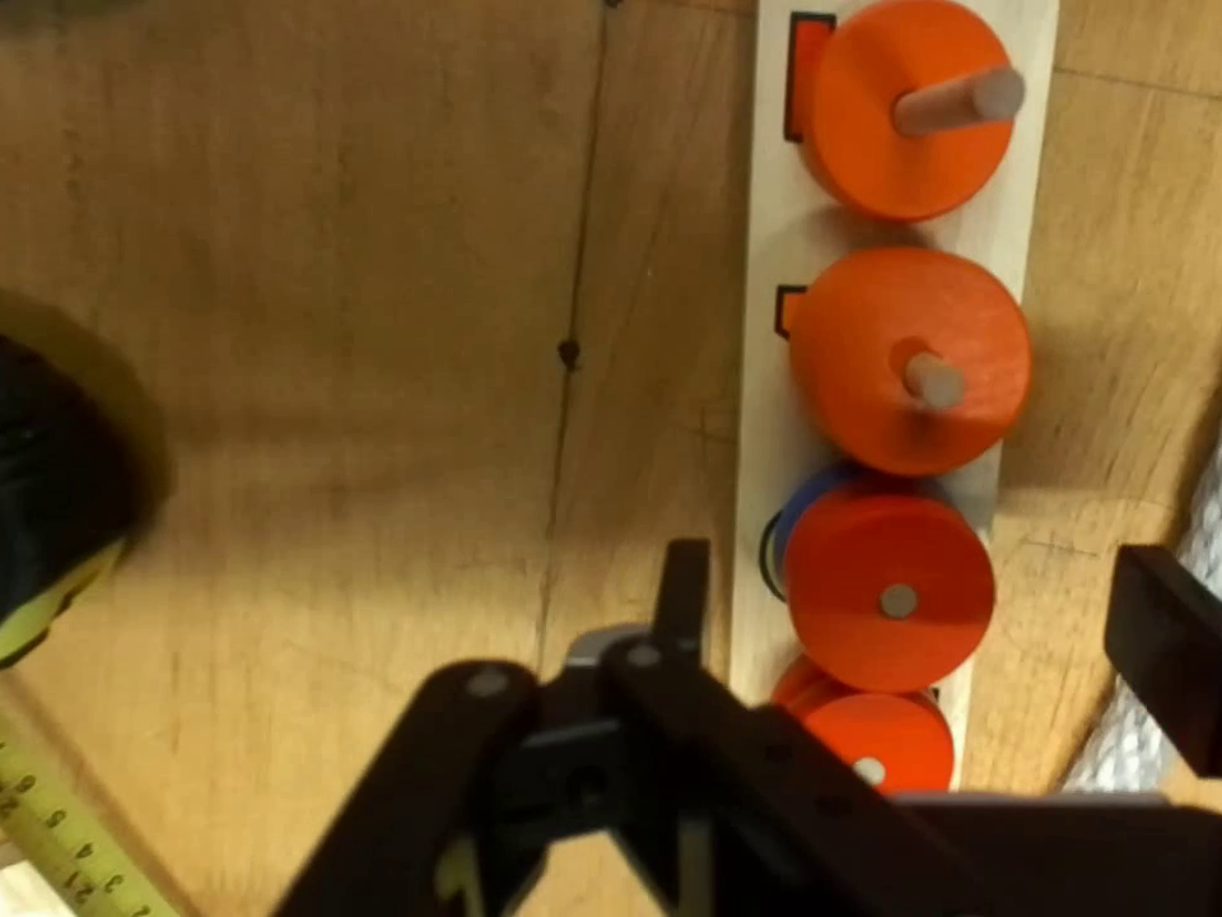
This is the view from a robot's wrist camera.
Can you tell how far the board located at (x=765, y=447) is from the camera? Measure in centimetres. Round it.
19 centimetres.

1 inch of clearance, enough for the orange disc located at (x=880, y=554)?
No.

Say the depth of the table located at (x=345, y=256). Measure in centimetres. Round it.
18 centimetres.

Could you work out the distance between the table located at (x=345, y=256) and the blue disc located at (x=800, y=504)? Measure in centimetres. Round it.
10 centimetres.

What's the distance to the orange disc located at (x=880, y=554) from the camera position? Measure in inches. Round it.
6 inches.

